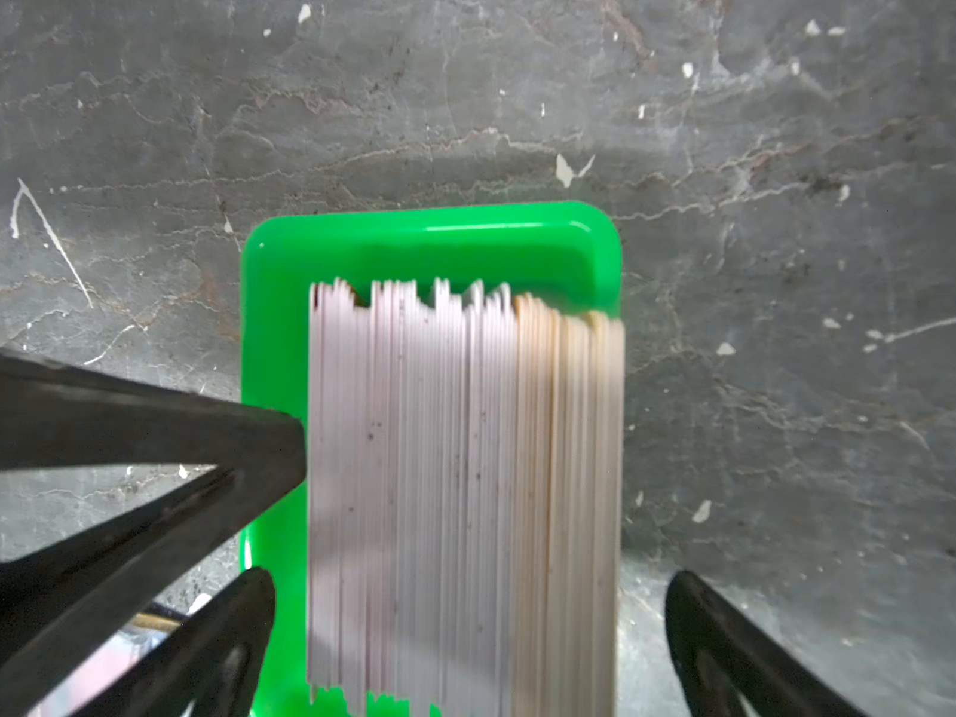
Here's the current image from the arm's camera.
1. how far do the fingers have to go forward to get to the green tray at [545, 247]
Roughly 0.030 m.
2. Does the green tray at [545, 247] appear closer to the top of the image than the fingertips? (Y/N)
Y.
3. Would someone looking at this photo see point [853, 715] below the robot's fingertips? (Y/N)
Y.
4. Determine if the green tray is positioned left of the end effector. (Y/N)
N.
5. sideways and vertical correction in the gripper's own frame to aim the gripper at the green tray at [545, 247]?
Right by 0.018 m / up by 0.068 m.
